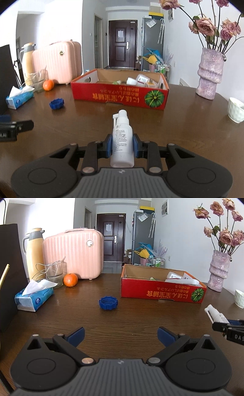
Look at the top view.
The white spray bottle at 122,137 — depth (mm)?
about 121 millimeters
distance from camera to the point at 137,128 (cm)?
about 26.5 centimeters
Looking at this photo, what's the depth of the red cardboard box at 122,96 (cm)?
about 34.0 centimeters
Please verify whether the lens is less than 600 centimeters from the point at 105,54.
yes
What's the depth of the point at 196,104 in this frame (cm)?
about 38.1 centimeters
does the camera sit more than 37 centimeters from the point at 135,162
no
